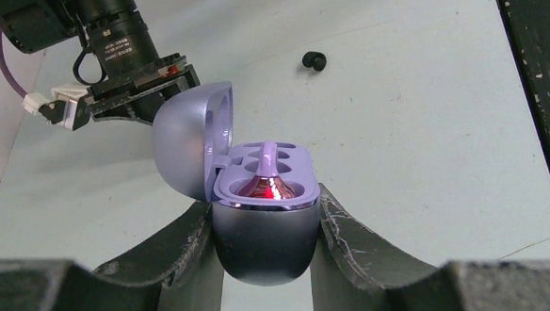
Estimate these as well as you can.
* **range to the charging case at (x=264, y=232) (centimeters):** 9.5
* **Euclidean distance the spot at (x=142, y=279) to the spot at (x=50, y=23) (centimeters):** 39.0
